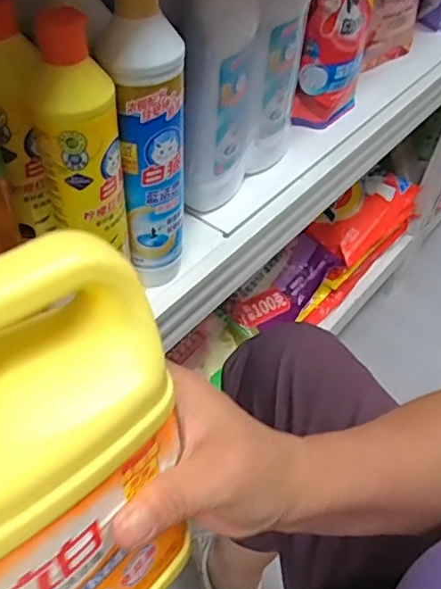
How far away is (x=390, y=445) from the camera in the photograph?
311mm

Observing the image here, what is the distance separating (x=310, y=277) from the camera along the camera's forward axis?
3.233 feet

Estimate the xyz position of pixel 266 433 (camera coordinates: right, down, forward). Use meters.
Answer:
(0.022, 0.069, 0.287)

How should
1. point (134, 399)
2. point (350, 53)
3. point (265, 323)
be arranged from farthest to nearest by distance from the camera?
point (265, 323) → point (350, 53) → point (134, 399)

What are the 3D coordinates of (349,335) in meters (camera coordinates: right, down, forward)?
(0.254, 0.084, 1.178)

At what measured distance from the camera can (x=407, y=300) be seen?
132.1 cm

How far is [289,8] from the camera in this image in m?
0.528

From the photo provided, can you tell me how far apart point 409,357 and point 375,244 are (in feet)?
0.811

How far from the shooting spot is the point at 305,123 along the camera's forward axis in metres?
0.688

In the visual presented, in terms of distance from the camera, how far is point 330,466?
293mm

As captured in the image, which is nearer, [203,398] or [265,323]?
[203,398]

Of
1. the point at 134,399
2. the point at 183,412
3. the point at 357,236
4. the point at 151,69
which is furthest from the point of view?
the point at 357,236

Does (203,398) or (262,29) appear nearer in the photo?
(203,398)

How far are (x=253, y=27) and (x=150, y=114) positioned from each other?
0.551 ft

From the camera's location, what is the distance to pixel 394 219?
111.4 cm

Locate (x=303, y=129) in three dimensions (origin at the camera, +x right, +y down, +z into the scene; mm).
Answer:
(92, -186, 678)

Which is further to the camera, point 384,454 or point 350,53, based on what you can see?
point 350,53

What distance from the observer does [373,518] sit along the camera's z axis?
0.314 meters

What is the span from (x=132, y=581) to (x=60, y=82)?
28.2 centimetres

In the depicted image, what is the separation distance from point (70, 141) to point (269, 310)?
61.9 centimetres

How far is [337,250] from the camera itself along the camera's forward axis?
3.372 feet

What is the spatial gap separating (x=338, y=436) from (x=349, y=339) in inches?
35.18

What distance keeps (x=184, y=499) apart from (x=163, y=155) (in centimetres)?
26.1
